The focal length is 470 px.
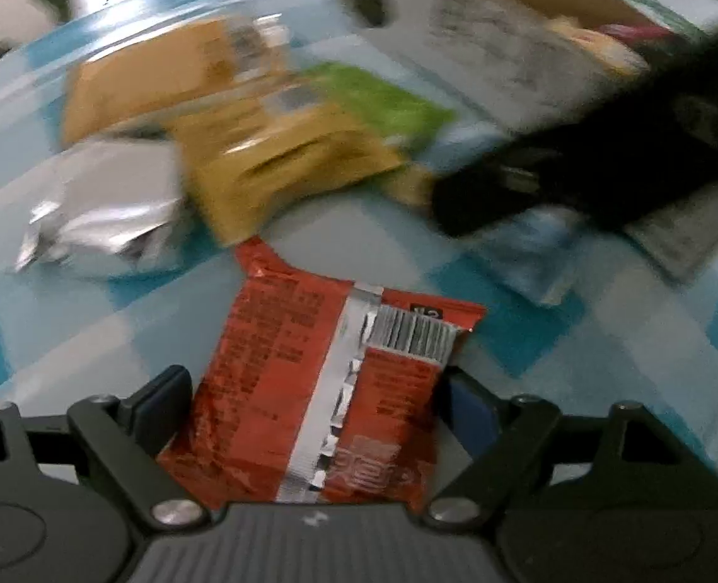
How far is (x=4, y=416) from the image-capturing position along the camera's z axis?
7.3 cm

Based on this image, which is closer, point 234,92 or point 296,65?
point 234,92

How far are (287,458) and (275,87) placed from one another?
0.16 m

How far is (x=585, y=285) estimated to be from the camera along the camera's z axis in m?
0.20

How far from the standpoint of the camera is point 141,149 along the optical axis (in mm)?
179

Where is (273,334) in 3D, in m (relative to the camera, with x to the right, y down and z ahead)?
(-0.026, 0.013, 0.141)

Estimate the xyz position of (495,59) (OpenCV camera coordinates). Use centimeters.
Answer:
(7.4, -12.0, 21.9)

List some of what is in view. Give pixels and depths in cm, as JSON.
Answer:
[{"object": "red snack packet", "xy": [321, 380], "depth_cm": 13.6}]

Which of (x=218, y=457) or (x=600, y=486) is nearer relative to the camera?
(x=600, y=486)

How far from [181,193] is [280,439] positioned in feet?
0.34

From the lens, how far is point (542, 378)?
17.3cm

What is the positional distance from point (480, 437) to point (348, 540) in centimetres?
6.7

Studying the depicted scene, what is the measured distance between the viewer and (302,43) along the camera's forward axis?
0.882ft

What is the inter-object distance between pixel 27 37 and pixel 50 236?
120.9 cm

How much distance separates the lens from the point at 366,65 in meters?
0.26

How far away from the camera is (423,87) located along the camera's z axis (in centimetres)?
25.6

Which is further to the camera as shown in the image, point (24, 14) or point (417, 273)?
point (24, 14)

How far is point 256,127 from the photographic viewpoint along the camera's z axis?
7.37 inches
